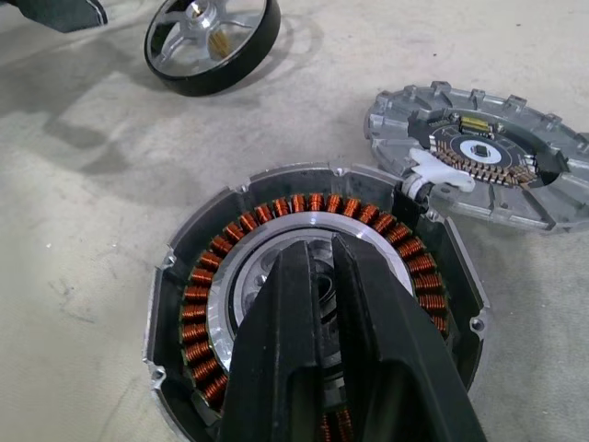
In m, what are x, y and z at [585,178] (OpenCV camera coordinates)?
(0.107, -0.016, 0.130)

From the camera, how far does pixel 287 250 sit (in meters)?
0.096

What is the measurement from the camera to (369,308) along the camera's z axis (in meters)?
0.066

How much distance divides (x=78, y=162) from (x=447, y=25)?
0.757 feet

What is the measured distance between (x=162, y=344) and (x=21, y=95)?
9.44 inches

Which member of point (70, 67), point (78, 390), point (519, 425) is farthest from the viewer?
point (70, 67)

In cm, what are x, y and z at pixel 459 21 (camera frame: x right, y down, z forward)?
(10.3, -12.2, 21.8)

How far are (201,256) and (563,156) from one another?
14.1cm

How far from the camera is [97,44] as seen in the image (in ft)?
0.889

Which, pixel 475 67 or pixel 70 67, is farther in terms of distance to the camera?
pixel 70 67

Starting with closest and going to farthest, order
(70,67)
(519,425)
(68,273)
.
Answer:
(519,425), (68,273), (70,67)

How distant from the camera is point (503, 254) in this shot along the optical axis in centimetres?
13.1

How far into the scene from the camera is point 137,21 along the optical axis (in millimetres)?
282

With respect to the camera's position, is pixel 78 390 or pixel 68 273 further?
pixel 68 273

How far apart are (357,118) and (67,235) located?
0.498 ft

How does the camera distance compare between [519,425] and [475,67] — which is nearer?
[519,425]

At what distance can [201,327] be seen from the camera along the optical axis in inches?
4.32

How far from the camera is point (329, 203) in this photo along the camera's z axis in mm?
129

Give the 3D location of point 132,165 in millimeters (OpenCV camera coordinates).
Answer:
(-84, -29, 189)

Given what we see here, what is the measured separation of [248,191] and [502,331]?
9.8 cm

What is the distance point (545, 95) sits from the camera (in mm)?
173

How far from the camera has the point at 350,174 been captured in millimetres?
129
